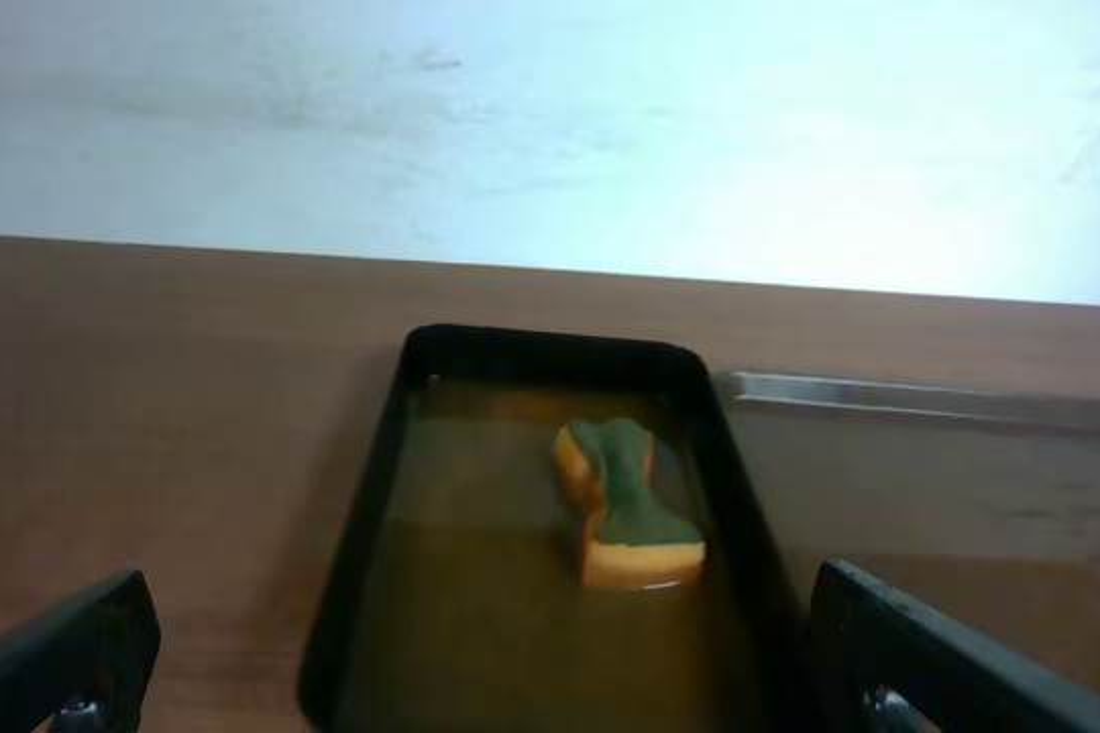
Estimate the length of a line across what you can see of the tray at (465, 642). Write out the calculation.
True span ~ 19.5 cm
Edge pixels: (347, 528), (766, 528)
Apparent span = 766 - 347 = 419 px
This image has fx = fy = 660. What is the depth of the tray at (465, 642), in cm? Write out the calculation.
Depth = focal length * true span / apparent span = 660 * 19.5 / 419 = 30.7 cm
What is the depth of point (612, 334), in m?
0.519
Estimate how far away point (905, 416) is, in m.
0.442
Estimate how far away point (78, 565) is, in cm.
30.7
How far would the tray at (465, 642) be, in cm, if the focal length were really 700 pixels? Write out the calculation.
Depth = focal length * true span / apparent span = 700 * 19.5 / 419 = 32.6 cm
